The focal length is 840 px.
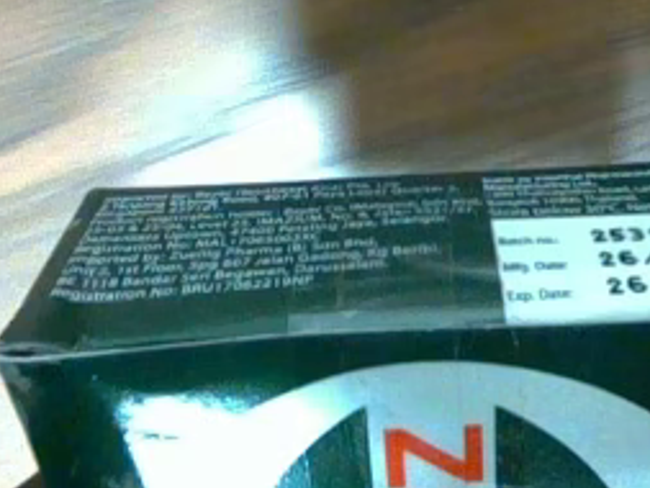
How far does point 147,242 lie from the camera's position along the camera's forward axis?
0.257ft

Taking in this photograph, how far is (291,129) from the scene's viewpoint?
129 millimetres

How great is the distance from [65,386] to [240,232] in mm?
20

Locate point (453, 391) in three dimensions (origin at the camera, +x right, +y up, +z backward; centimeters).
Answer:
(1.0, -1.2, -6.6)

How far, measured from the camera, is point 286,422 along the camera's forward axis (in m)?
0.069

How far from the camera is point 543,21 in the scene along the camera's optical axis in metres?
0.111

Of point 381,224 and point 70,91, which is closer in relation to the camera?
point 381,224

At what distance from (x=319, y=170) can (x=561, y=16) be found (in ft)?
0.146

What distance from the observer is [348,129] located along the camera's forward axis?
127mm

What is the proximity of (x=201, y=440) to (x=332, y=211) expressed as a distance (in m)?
0.023

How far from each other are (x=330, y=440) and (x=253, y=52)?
69 millimetres

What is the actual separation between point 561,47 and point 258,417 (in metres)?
0.071

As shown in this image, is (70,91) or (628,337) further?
(70,91)

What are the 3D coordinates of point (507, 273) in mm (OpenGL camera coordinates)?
(15, -2, -68)

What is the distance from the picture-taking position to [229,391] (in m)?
0.068

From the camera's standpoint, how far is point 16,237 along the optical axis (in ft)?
0.501

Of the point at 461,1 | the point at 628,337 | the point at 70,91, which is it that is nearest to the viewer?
the point at 628,337

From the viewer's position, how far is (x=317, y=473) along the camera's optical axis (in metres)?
0.071

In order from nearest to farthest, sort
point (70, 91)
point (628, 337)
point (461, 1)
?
point (628, 337) → point (461, 1) → point (70, 91)

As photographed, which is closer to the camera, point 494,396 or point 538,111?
point 494,396

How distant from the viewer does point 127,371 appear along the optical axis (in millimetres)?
67

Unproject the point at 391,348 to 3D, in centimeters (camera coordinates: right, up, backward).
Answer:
(0.5, -0.8, -6.5)

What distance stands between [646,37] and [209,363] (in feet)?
0.254
